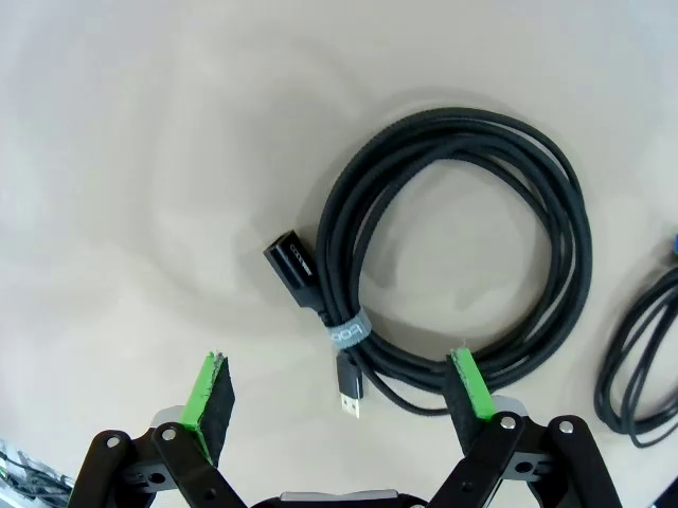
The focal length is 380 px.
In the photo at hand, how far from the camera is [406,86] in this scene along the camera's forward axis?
0.146m

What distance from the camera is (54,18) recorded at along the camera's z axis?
0.126 metres

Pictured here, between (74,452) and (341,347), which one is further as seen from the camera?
(74,452)

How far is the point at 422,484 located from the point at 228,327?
0.171 m

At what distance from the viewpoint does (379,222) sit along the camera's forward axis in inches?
6.55

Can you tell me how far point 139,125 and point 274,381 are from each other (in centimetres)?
14.4

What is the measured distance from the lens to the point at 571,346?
0.192 metres

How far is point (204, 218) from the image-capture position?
0.540 feet

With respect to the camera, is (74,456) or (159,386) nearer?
(159,386)

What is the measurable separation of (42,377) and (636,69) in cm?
40.5

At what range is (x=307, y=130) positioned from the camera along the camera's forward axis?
0.152 metres

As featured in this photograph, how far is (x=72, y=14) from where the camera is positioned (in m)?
0.126

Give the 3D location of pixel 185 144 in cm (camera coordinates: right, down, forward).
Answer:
(-6.6, -5.1, 15.3)

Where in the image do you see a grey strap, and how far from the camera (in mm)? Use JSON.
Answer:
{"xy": [349, 331], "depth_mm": 163}

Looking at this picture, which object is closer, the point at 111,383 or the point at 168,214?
the point at 168,214

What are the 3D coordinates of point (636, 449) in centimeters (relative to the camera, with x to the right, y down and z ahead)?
(26.6, 16.8, 23.8)

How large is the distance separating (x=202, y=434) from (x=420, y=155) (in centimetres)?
12.5

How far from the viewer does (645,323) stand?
17.4 centimetres
